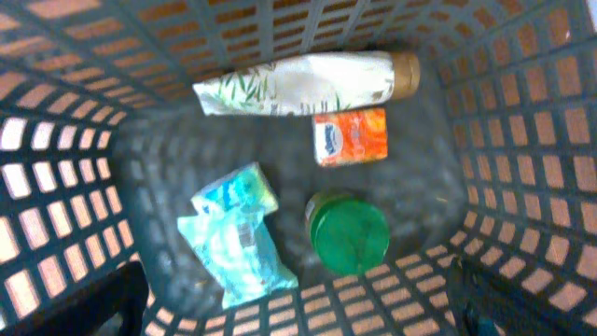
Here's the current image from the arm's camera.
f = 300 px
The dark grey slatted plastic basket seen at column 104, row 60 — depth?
18.4cm
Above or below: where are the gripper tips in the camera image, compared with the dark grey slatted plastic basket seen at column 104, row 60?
below
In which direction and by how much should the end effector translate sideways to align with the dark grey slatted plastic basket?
left by 11.9cm
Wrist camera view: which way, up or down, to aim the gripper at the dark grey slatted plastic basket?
up
